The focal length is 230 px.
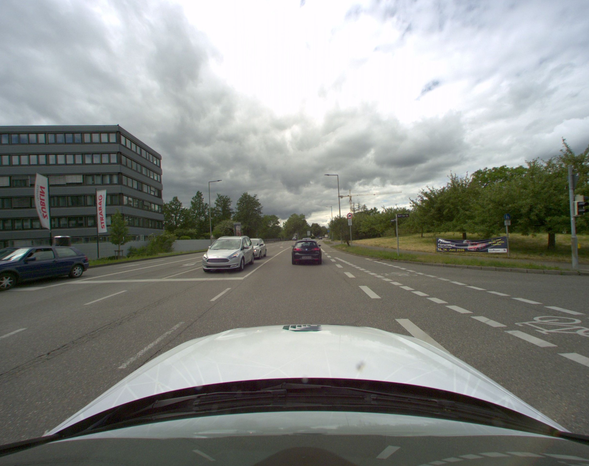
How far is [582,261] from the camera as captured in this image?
12037mm

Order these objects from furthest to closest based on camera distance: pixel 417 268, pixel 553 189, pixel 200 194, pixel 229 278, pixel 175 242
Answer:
pixel 200 194, pixel 175 242, pixel 553 189, pixel 417 268, pixel 229 278

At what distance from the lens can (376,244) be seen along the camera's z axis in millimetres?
29487

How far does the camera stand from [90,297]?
6.50 meters

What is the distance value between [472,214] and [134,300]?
21725 millimetres

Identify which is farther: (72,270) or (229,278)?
(72,270)

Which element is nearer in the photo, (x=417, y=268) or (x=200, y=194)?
(x=417, y=268)

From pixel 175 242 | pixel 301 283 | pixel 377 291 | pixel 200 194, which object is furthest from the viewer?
pixel 200 194

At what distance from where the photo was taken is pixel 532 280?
776 cm

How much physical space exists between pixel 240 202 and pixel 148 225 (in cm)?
2711

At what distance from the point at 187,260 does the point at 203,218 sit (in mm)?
58667

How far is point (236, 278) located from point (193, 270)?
3.77m

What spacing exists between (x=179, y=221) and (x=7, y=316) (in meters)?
72.8

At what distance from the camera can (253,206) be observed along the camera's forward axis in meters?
68.1

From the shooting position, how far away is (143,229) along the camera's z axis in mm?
44304

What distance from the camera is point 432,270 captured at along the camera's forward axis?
33.8 feet

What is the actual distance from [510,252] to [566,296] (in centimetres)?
1131

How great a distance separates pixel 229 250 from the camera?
36.4 feet

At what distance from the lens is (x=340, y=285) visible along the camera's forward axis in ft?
24.1

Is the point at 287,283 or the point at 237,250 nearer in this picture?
the point at 287,283

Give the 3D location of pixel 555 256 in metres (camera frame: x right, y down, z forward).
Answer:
(14.73, 1.34, 12.89)

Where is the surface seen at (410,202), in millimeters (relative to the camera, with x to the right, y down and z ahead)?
(15084, -3834, 30084)

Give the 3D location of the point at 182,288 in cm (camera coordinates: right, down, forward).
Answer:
(-350, 174, 739)
